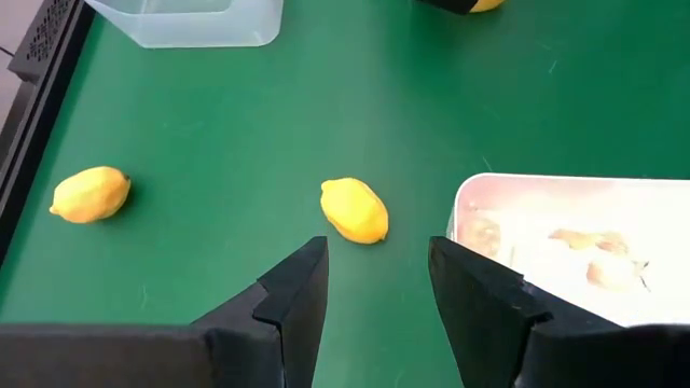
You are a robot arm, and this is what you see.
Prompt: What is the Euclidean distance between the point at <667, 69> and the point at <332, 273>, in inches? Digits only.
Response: 15.4

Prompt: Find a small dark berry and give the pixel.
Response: Not visible.

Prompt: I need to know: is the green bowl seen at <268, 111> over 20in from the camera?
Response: No green bowl in this image.

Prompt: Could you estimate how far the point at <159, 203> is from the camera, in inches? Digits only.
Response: 14.1

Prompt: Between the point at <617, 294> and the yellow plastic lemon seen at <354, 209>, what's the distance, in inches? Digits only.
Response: 9.0

